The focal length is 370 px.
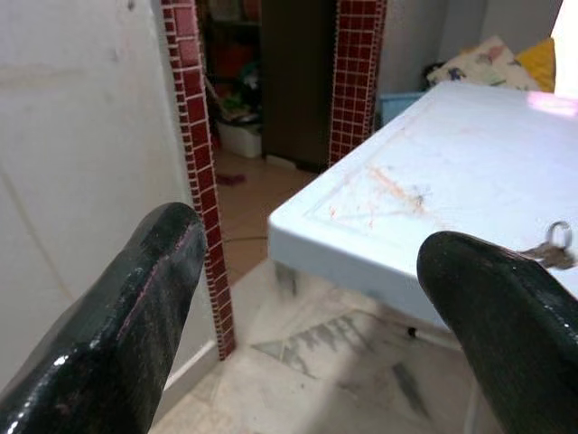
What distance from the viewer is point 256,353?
108.1cm

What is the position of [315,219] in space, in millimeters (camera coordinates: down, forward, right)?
(4, 369, 25)

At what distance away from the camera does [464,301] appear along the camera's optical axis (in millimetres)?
84

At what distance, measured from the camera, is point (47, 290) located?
62.8 cm

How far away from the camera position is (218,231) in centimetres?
89.9

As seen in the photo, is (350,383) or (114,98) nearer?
(114,98)

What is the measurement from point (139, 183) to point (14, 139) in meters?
0.220

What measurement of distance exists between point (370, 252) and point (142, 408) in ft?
0.899

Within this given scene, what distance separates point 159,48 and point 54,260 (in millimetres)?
417

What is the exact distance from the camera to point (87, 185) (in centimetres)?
63.5

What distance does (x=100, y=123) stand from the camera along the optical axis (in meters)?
0.623

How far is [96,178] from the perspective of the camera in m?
0.645

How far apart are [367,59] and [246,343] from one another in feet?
3.645

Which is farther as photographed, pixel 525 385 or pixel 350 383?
pixel 350 383

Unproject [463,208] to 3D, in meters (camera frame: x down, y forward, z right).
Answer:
(-0.007, 0.389, 0.184)

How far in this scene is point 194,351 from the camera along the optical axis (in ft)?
3.204

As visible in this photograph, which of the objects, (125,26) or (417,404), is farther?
(417,404)

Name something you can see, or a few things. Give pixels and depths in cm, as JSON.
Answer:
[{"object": "keys", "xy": [551, 250], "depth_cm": 31.6}]
